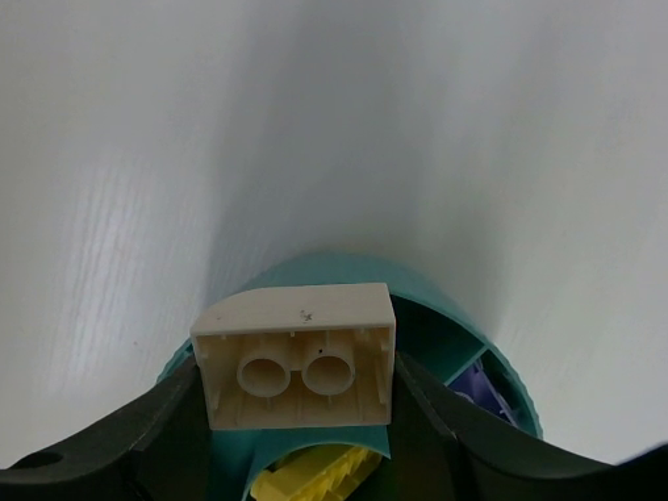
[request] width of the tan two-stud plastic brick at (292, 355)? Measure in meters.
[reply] ~0.045 m
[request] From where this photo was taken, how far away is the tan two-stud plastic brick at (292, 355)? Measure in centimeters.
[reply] ~12.2 cm
